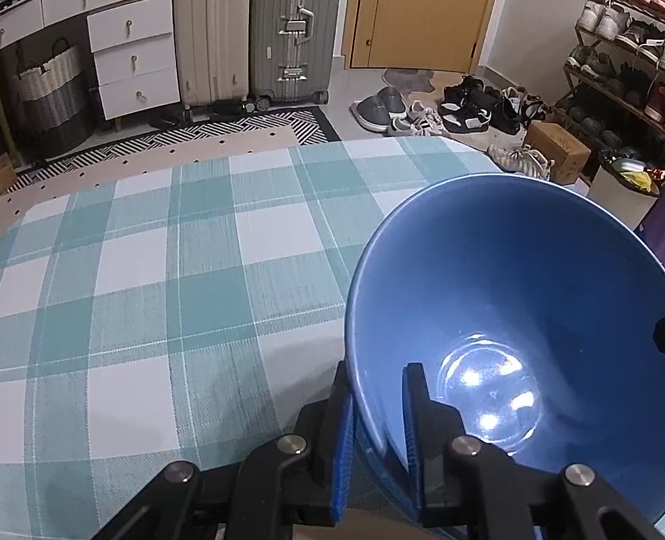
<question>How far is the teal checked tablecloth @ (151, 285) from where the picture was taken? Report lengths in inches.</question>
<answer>14.5</answer>
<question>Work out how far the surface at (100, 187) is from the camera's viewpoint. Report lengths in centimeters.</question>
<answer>48.1</answer>
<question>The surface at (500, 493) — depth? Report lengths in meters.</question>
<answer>0.059</answer>
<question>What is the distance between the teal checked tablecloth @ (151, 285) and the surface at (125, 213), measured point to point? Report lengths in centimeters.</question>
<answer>14.5</answer>
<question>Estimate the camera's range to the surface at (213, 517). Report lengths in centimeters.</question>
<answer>6.9</answer>
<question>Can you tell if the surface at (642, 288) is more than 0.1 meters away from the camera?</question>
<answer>Yes.</answer>
